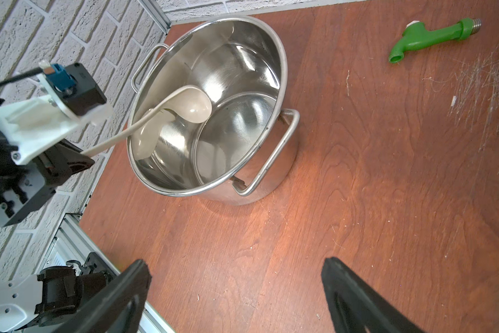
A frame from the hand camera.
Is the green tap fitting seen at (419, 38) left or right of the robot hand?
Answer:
right
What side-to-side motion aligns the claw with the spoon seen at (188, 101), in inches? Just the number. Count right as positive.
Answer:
-3.7
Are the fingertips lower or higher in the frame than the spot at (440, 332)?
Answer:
higher
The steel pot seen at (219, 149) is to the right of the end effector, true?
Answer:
no
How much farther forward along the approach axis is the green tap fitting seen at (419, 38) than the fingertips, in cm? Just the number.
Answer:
29.8
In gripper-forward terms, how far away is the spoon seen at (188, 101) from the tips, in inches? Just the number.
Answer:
11.6
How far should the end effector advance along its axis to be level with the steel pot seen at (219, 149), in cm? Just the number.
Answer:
32.4
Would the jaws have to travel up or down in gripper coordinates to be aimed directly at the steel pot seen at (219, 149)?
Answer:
down
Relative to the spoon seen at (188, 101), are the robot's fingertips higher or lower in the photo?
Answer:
lower
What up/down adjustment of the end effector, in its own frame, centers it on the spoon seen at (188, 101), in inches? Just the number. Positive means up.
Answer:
1.2
